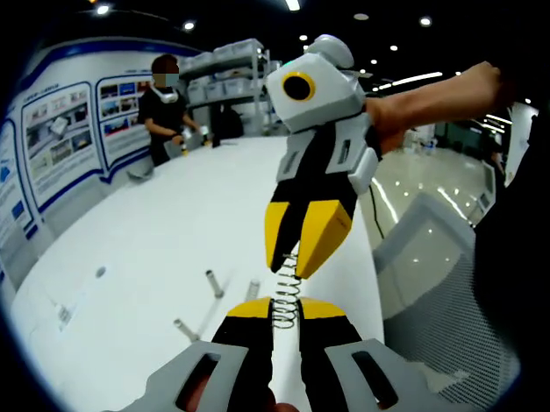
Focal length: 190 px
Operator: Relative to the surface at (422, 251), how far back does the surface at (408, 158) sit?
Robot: About 3.765 m.
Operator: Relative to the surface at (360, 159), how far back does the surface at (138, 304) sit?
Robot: About 0.125 m.
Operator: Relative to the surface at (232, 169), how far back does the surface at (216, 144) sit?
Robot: About 0.577 m.
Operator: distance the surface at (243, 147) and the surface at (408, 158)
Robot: About 4.781 m.
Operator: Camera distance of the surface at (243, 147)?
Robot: About 1.292 m.
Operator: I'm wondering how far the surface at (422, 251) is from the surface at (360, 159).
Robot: About 0.251 m.
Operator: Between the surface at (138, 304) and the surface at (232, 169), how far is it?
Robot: About 0.703 m.
